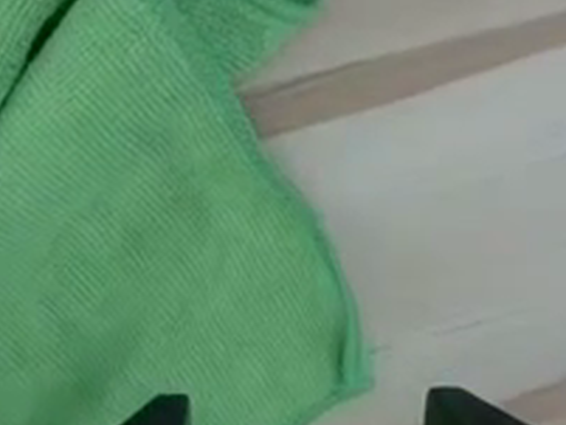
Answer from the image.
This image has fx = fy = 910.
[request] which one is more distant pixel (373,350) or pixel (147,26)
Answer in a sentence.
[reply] Pixel (373,350) lies farther out.
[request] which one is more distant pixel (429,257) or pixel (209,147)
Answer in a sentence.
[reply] Pixel (429,257) lies farther out.
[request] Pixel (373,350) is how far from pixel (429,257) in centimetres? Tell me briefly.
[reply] Estimated: 3 centimeters.
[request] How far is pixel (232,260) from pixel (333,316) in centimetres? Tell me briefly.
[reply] 4 centimeters
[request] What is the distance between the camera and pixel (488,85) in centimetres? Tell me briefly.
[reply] Approximately 29 centimeters.
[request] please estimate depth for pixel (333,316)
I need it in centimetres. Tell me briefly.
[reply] 28 centimeters.
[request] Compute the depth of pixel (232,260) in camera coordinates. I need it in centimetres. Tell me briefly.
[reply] Close to 27 centimeters.
